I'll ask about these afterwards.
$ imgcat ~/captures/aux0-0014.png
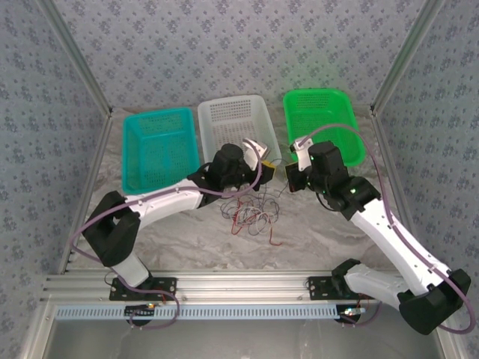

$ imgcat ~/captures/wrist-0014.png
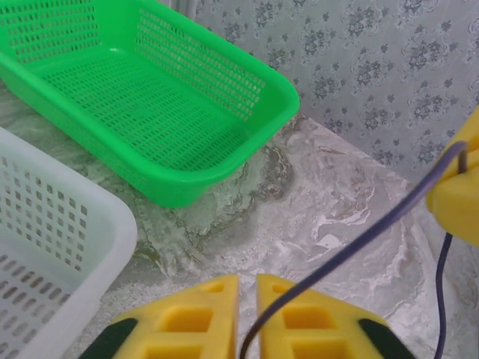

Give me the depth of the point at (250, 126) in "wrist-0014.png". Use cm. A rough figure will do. 45
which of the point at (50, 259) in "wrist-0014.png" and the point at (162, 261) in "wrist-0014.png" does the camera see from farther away point at (162, 261) in "wrist-0014.png"
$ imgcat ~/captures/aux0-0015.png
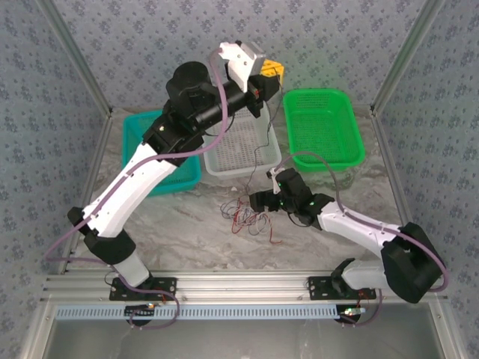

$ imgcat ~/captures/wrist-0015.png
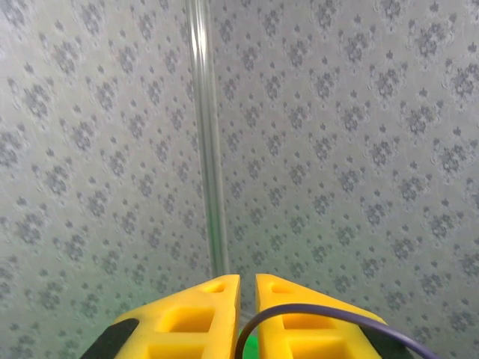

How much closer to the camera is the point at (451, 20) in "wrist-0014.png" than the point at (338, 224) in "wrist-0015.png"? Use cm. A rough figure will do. 23
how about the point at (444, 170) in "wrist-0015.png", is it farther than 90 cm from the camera no
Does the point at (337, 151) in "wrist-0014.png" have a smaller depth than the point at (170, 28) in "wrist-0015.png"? yes
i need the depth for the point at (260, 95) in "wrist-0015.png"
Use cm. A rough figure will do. 67
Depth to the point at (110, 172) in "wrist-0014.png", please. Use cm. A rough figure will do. 35
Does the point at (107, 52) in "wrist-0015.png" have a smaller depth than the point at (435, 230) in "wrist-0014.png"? no
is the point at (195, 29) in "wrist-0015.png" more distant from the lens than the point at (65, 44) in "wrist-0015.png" yes
